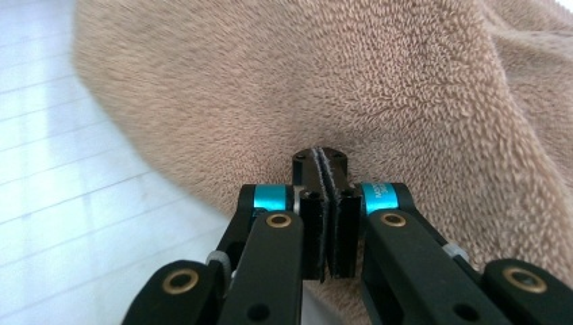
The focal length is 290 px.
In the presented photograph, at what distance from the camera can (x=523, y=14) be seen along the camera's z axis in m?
0.212

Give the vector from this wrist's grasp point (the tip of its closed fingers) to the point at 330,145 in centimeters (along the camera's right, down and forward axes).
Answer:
(1.0, -1.4, 1.3)

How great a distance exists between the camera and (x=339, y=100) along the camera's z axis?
12.1 cm

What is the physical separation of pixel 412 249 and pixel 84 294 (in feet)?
0.391

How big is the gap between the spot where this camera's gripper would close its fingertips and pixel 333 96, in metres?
0.037

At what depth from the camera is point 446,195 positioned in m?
0.095

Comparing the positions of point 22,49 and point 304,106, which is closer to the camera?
point 304,106

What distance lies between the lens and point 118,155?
14.1cm

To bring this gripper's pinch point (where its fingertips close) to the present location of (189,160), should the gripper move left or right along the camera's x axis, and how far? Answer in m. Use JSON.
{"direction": "left", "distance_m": 0.052}

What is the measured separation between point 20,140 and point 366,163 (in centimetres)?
16.5

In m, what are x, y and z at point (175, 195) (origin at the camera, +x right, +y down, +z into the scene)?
(-0.050, 0.015, 0.132)

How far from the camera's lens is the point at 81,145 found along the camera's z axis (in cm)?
14.3

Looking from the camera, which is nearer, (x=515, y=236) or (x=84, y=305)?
(x=515, y=236)

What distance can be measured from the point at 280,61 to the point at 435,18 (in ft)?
0.228

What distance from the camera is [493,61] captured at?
3.53 inches

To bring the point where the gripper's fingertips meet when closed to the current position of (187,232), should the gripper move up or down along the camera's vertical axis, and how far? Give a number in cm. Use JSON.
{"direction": "down", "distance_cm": 2.3}

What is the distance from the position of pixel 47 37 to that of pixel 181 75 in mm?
100

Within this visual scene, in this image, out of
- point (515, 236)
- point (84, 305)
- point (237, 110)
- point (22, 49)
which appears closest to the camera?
point (515, 236)

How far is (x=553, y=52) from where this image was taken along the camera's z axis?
0.157m

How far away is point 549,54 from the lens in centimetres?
15.6

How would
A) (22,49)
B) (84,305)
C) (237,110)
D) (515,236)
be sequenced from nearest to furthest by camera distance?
(515,236) < (84,305) < (237,110) < (22,49)

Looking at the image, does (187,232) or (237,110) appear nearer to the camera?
(187,232)

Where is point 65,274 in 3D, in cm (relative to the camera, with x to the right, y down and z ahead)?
(-8.7, 4.4, 11.4)

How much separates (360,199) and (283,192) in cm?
2.2

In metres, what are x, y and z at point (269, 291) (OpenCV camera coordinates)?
(-0.003, 0.023, 0.052)

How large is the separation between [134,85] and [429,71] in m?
0.142

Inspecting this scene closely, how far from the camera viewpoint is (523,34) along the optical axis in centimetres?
18.0
